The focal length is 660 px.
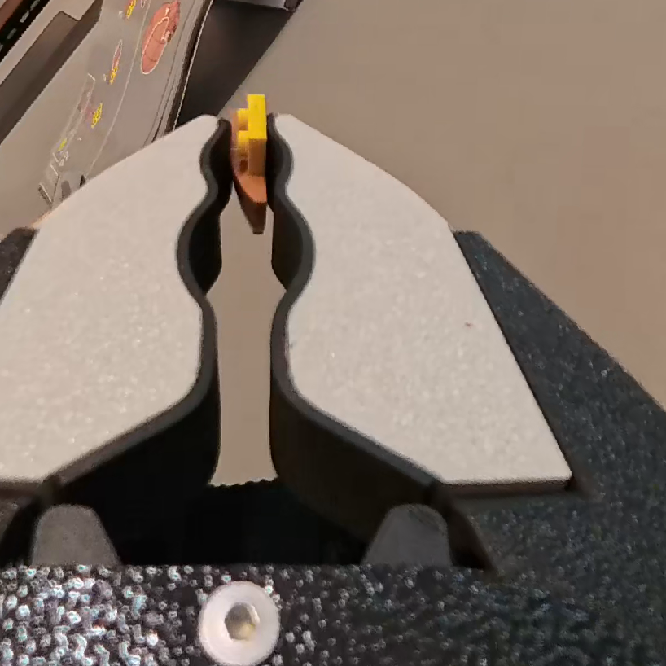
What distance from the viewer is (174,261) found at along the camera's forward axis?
8.7 centimetres

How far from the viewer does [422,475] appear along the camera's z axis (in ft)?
0.229

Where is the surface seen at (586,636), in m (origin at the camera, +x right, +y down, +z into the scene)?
(0.018, 0.021, 0.058)

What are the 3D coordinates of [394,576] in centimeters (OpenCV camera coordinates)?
(0.4, 1.8, 5.9)

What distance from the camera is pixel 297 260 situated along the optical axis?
0.314ft

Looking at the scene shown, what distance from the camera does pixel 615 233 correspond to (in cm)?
15.3

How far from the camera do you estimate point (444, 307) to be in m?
0.086

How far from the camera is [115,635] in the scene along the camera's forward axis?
53mm

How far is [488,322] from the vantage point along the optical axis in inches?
3.35

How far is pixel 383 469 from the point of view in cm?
7.1

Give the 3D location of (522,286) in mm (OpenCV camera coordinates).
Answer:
(24, -7, 91)

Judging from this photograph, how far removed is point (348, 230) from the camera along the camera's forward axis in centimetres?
9.5
